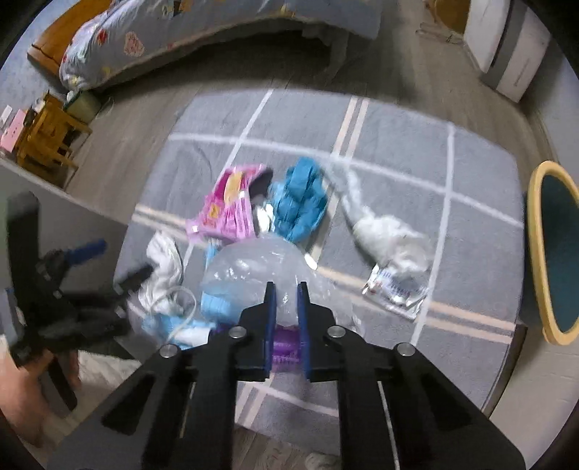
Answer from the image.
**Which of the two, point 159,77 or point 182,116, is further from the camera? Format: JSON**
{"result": "point 159,77"}

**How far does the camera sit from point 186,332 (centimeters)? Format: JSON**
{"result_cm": 17.2}

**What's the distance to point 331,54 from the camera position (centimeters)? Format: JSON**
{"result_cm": 47.2}

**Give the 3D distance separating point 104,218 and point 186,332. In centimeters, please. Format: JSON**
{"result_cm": 36.9}

